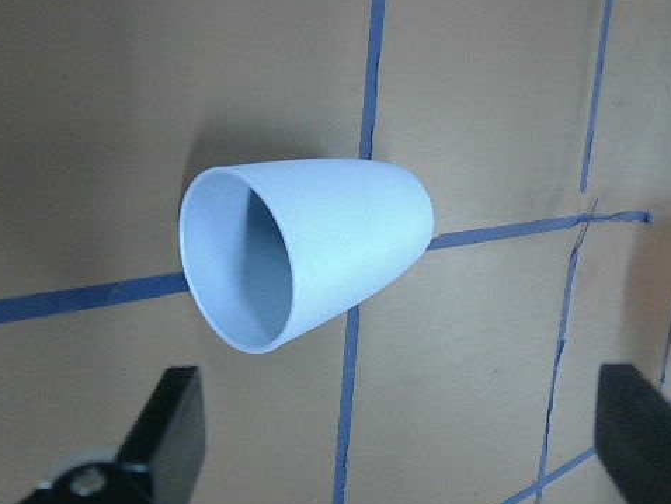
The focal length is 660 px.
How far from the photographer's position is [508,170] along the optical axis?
0.457 meters

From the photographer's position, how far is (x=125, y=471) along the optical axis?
11.0 centimetres

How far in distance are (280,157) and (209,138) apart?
0.134 ft

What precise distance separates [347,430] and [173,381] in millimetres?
288

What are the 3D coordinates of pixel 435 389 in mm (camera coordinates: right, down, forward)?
(70, 96, 461)

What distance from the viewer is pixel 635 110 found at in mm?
557

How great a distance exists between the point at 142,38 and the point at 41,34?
0.131ft

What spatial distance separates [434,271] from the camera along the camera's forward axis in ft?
1.409

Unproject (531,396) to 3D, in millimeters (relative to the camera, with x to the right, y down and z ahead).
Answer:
(163, 120, 551)

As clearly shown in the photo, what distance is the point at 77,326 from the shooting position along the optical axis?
284 mm

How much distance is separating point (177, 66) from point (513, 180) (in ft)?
0.873

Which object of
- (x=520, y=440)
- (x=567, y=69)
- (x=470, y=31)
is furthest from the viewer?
(x=520, y=440)

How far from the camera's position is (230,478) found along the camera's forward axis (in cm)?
35.8

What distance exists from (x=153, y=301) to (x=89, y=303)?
30mm

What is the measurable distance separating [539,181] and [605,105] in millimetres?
101

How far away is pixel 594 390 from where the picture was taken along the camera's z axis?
62.7 centimetres

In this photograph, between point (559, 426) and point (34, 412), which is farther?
point (559, 426)

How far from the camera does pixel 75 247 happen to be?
10.81 inches

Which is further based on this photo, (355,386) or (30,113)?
(355,386)

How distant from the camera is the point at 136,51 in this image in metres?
0.270

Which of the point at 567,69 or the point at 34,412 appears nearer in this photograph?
the point at 34,412

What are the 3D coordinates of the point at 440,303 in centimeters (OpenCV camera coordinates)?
(7.0, 3.5, 44.1)

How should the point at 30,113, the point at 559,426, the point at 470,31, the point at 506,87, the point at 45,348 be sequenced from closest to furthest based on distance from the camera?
the point at 30,113
the point at 45,348
the point at 470,31
the point at 506,87
the point at 559,426
